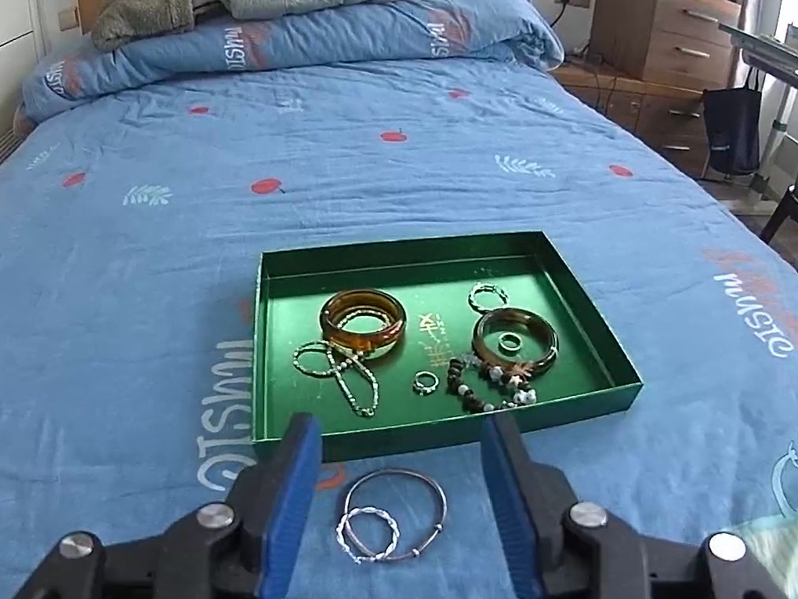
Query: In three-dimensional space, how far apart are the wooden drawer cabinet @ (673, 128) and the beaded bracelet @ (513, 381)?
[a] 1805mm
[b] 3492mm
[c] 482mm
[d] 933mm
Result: [a]
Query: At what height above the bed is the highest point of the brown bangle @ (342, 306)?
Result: 24mm.
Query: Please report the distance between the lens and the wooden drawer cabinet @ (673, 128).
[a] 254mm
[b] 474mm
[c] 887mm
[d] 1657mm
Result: [d]
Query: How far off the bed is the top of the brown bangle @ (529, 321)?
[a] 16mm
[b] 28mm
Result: [a]
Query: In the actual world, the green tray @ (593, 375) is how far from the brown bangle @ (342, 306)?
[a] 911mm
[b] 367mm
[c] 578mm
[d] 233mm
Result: [d]
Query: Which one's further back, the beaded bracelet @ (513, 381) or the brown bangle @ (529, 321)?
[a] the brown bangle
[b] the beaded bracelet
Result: [a]
